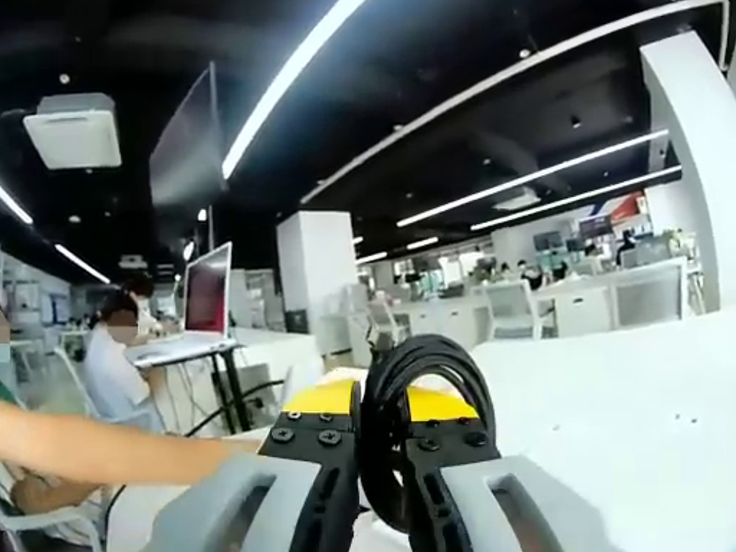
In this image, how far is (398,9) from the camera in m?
1.514

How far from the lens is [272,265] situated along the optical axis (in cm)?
529.9

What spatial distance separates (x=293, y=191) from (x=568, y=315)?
396.3cm

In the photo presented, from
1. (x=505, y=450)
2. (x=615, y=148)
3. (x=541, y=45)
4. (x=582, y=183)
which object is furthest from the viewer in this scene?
(x=582, y=183)

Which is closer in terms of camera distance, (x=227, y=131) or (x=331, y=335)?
(x=227, y=131)

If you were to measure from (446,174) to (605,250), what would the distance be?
9.223ft

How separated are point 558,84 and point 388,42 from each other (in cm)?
177.6

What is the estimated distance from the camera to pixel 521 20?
1.488 metres

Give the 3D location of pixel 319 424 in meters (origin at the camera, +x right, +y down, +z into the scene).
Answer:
(-0.015, 0.046, 0.084)

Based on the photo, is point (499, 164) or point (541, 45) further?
point (499, 164)

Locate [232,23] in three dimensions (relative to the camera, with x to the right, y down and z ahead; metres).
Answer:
(-0.998, -1.751, 1.427)

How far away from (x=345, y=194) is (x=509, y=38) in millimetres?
3372

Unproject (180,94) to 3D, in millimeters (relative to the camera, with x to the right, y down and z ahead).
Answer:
(-1694, -1560, 1950)

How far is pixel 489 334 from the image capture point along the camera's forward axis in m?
2.403

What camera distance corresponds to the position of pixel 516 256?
15.577 feet

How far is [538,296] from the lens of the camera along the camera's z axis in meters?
2.130

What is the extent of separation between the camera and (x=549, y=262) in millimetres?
4384

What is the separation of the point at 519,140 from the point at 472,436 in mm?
4154

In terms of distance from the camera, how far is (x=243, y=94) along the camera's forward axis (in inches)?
85.97

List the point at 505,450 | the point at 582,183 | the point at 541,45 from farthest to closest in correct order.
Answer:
the point at 582,183 > the point at 541,45 > the point at 505,450

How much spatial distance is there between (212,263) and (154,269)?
4764 millimetres

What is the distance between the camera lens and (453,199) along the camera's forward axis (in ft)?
15.978
